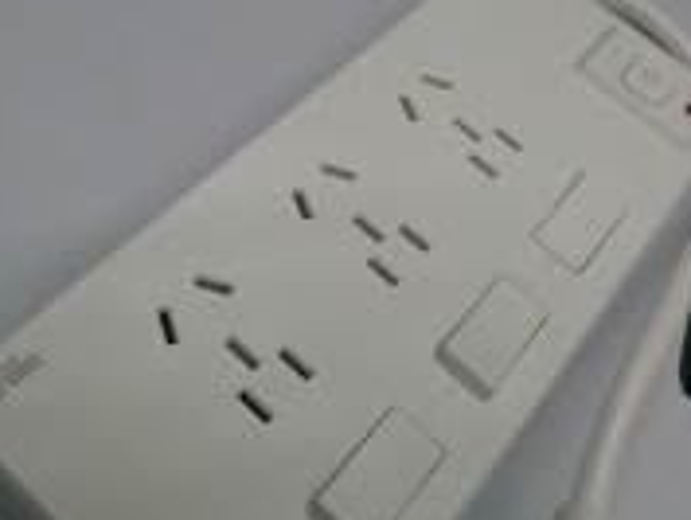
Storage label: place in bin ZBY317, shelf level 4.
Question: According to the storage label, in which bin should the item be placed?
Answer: Bin ZBY317

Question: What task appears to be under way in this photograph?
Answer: No clear task is evident

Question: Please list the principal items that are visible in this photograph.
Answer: A power strip, a white cord and a plain grey surface

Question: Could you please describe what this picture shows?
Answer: The picture shows a close, slightly blurred view of a white object with slotted openings and rectangular switches, resting on a plain greyish surface.

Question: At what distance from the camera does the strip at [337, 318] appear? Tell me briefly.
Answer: Looks like 18.1 cm.

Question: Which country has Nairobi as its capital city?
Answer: Kenya

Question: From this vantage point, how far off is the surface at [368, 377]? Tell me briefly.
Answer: Roughly 17.7 cm from the viewpoint.

